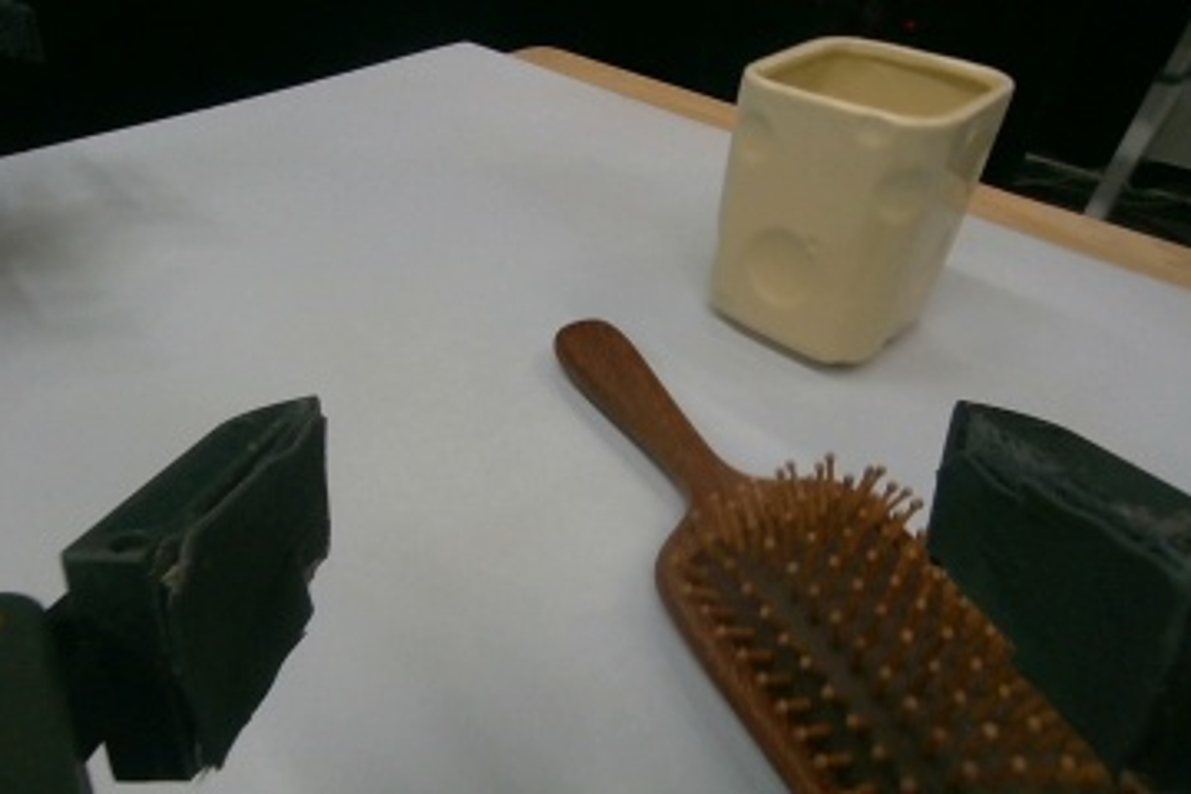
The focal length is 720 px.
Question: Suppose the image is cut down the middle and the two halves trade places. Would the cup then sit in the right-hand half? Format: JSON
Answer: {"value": "no"}

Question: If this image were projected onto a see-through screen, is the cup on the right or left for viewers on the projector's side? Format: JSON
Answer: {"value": "right"}

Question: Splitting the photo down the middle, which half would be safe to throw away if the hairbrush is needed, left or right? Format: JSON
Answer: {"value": "left"}

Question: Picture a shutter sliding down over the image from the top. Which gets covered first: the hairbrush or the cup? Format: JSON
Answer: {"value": "the cup"}

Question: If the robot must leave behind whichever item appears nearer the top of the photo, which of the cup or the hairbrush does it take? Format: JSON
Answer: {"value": "the hairbrush"}

